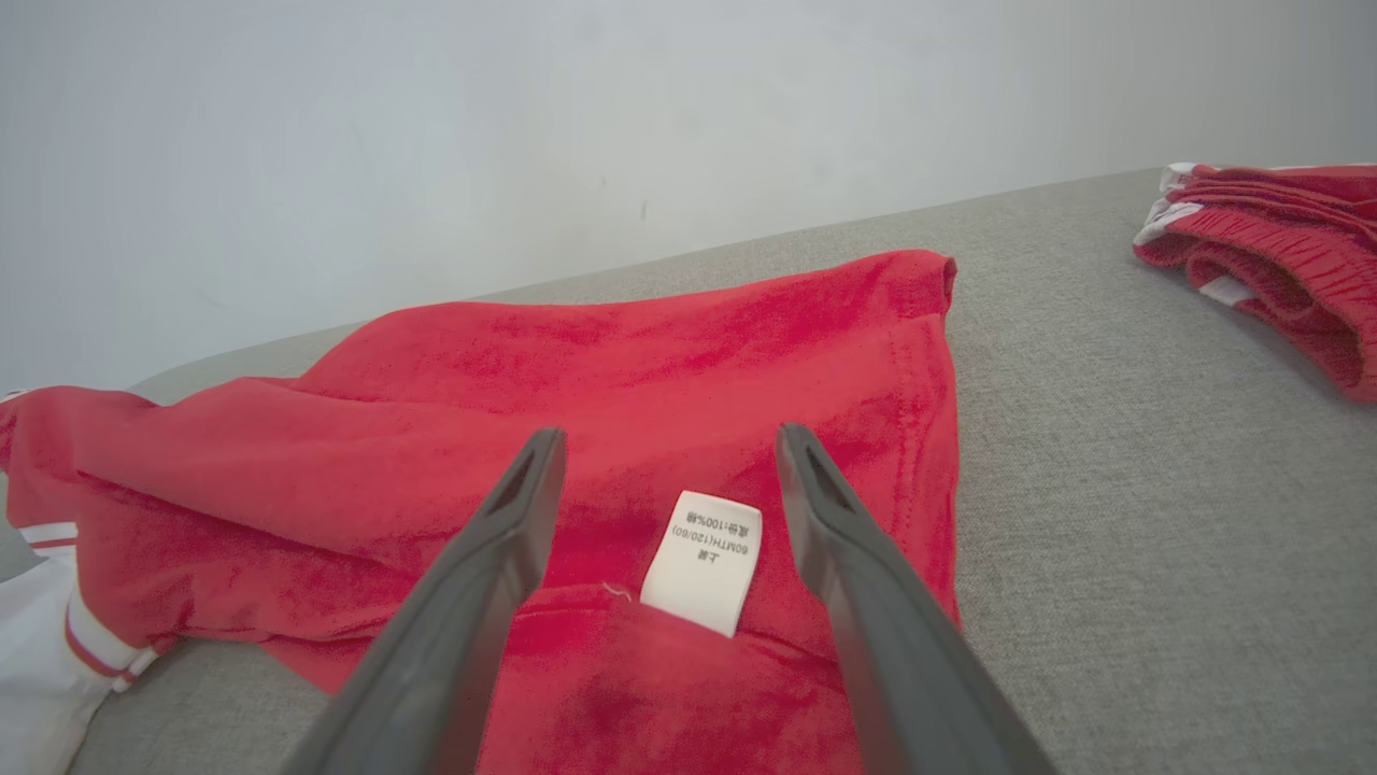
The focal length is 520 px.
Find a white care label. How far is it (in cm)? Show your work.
Pixel: (700, 574)
Endpoints: (685, 618), (725, 500)
Span in the image = sqrt((725 - 685)**2 + (618 - 500)**2) = 125 px
Physical span ~ 3.2 cm
Distance = focal length * physical span / span in the image = 520 * 3.2 / 125 = 13.3 cm
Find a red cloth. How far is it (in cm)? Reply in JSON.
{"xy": [265, 498], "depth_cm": 17.4}
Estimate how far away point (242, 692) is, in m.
0.169
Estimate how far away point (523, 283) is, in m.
0.600
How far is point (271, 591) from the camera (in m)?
0.171
